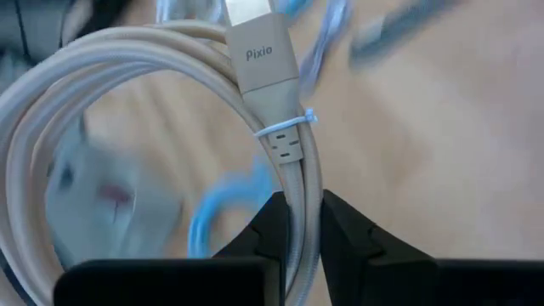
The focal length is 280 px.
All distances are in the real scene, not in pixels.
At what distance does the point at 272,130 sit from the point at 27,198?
0.109 m

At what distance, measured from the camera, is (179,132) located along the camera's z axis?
0.410 metres

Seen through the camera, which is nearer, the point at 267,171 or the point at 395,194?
the point at 395,194

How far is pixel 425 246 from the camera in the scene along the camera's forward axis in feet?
0.785

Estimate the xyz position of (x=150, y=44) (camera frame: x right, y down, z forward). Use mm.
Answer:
(-40, -36, 89)

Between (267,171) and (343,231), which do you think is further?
(267,171)

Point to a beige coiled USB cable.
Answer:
(272,111)

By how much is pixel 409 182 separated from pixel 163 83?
0.388 meters

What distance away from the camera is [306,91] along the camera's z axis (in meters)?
0.319

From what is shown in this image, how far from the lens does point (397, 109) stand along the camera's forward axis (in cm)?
26.8

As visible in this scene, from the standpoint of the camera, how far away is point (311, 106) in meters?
0.313

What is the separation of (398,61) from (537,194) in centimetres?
16.1

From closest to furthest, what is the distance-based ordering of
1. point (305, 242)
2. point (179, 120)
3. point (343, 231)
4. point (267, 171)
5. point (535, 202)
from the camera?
1. point (343, 231)
2. point (305, 242)
3. point (535, 202)
4. point (267, 171)
5. point (179, 120)

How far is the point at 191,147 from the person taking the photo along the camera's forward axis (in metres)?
0.393

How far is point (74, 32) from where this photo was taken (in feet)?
1.898

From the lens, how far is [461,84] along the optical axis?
24.5 cm

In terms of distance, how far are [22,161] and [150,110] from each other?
0.369m

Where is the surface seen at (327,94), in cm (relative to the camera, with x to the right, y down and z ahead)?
(6.1, -6.7, 30.6)
